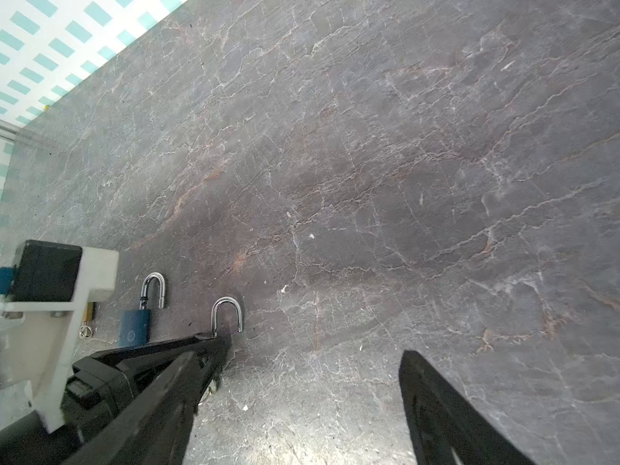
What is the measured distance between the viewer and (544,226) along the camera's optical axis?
15.6cm

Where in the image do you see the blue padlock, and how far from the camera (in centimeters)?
[134, 326], 27.0 centimeters

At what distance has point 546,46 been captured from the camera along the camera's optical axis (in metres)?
0.17

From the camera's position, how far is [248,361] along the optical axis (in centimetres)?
22.1

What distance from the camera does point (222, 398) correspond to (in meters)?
0.23

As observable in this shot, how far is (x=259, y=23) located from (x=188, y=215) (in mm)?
222

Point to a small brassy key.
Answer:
[88,313]

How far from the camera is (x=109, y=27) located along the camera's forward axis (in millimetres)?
432

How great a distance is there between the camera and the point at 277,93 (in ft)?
0.85

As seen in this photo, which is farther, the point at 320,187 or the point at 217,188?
the point at 217,188

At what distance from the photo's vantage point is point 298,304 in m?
0.21

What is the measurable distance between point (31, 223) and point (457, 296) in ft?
2.22

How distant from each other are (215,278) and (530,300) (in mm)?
239

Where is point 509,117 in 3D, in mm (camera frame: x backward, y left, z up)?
(-172, -130, 70)

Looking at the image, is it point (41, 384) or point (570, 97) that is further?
point (570, 97)

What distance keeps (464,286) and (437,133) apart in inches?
3.94

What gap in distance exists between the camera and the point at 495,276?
162 millimetres

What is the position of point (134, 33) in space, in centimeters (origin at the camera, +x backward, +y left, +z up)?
(-44.6, 31.8, 33.6)

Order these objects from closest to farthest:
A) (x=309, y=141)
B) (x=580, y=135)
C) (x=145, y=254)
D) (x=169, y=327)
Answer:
(x=580, y=135), (x=309, y=141), (x=169, y=327), (x=145, y=254)
